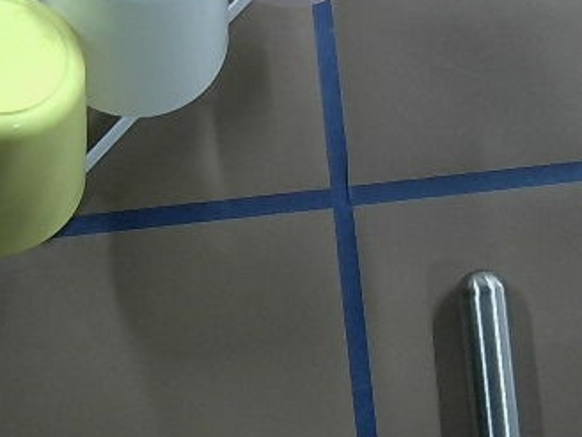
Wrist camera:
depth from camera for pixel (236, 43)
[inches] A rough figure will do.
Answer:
About 16 in
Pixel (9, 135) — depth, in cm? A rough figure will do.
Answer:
About 26 cm
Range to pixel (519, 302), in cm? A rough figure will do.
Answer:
About 40 cm
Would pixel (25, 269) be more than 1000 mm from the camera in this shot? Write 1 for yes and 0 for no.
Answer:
0
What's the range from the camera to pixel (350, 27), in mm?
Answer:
About 410 mm
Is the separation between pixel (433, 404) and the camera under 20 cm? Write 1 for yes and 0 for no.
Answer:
0
